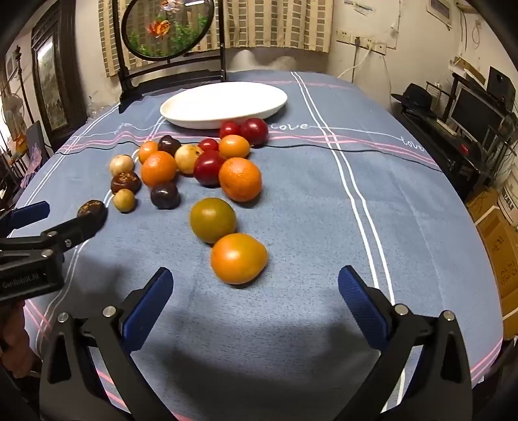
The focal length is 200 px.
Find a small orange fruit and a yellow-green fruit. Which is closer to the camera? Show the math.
Small orange fruit: pixel (240, 177), depth ~ 17.9 cm
Yellow-green fruit: pixel (213, 218), depth ~ 15.3 cm
Comparison: 15.3 < 17.9
Closer to the camera: yellow-green fruit
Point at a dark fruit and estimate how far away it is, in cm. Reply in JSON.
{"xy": [166, 196], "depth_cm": 19.0}
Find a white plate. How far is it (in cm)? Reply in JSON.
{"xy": [200, 107], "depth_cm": 38.0}
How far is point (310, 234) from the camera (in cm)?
17.5
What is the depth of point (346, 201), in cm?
20.0
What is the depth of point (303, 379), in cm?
9.5
